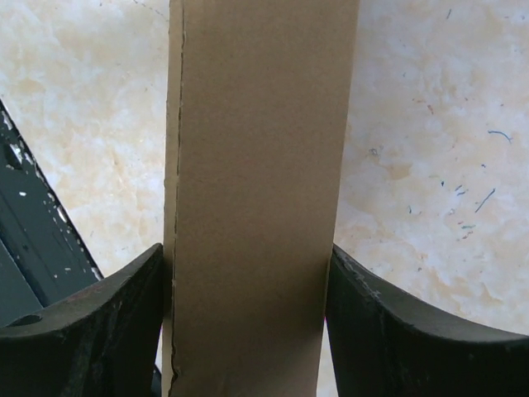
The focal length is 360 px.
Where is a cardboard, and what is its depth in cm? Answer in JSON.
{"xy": [262, 55], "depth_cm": 11.4}
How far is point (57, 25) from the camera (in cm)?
29.3
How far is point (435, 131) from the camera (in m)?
0.291
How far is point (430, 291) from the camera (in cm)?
31.3
